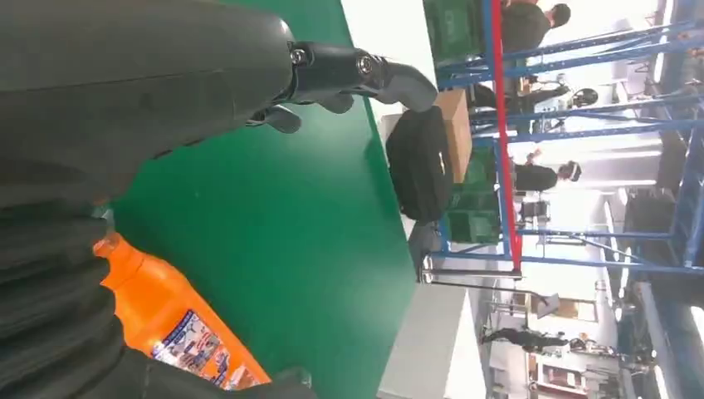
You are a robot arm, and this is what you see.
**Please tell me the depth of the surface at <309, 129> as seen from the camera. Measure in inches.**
approximately 23.0 inches

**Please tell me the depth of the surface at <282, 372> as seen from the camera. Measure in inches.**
approximately 19.2 inches

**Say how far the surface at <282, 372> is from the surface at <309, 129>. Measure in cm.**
approximately 36.9 centimetres

